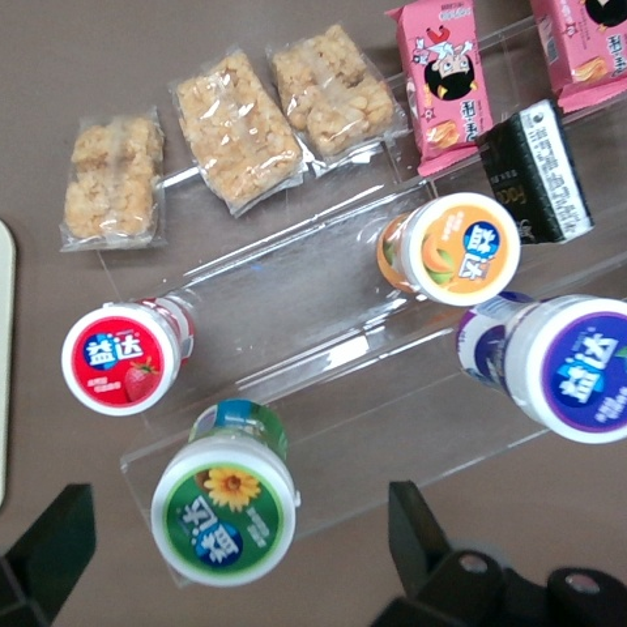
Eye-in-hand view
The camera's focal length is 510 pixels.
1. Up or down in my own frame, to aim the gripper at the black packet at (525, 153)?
up
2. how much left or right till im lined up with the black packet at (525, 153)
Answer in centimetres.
right by 14.1 centimetres
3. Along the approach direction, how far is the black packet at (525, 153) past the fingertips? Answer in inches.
5.1 inches
